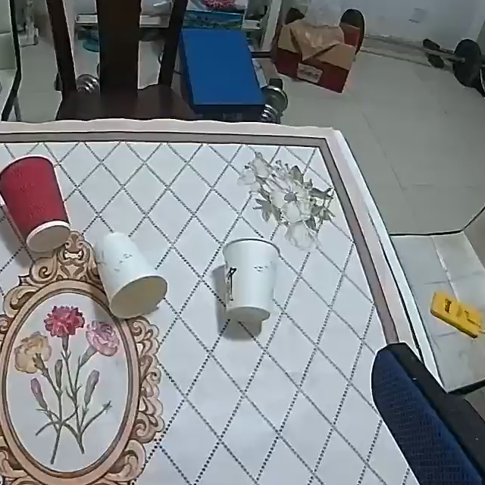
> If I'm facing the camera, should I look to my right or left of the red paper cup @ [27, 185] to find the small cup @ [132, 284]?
left
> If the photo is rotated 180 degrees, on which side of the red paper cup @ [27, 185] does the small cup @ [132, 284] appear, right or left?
left
